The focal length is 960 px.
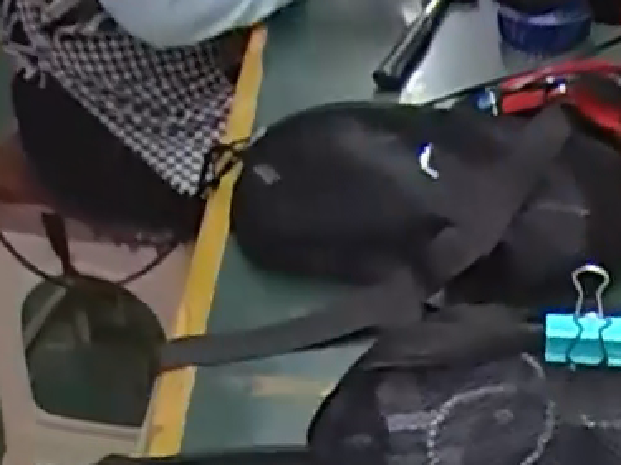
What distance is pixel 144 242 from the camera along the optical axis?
111.8cm

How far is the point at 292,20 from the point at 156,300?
376mm

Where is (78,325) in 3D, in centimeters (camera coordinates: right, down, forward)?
(-37.8, 15.1, 159.3)

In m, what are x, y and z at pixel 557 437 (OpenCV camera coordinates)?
(0.114, 0.095, 0.442)

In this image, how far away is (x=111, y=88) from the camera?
3.261ft

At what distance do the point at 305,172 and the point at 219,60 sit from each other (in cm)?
33.7

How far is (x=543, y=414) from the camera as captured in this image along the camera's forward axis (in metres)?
0.450

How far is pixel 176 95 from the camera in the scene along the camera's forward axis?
3.254ft

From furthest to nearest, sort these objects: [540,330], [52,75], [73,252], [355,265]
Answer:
[73,252] > [52,75] > [355,265] > [540,330]

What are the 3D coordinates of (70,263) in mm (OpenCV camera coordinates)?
(-294, 38, 1196)

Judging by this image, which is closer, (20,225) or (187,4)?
(187,4)

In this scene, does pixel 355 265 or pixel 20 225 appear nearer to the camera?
pixel 355 265

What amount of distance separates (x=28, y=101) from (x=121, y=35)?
20.3cm

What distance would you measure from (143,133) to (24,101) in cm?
18.5

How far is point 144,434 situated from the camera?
0.532 meters

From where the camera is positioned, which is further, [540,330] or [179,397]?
[179,397]

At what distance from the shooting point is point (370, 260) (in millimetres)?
616

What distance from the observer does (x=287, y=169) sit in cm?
67.0

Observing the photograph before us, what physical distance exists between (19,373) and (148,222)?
39.6cm

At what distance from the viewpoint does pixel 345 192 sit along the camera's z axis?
63.9 cm

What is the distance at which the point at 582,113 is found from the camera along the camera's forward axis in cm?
65.6

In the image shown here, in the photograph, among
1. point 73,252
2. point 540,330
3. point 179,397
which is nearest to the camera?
point 540,330

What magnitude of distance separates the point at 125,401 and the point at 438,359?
1.272 m
